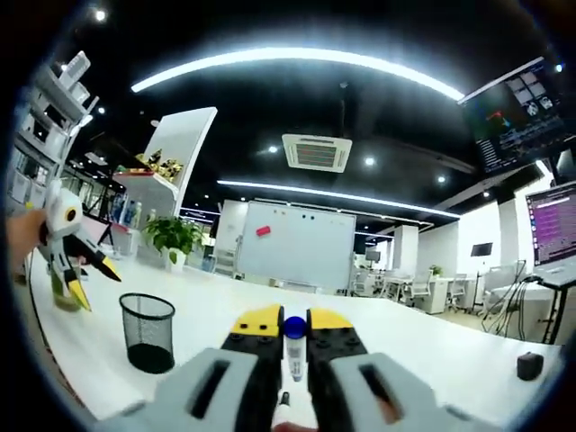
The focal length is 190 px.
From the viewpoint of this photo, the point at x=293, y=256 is 143 centimetres away.
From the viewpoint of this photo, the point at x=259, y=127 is 295 centimetres away.
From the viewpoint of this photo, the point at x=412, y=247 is 549 centimetres away.
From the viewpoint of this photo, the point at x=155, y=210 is 114 centimetres away.
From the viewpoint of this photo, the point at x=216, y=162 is 402 centimetres away.
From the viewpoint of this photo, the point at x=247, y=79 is 203 centimetres away.
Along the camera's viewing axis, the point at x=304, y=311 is 67 centimetres out.
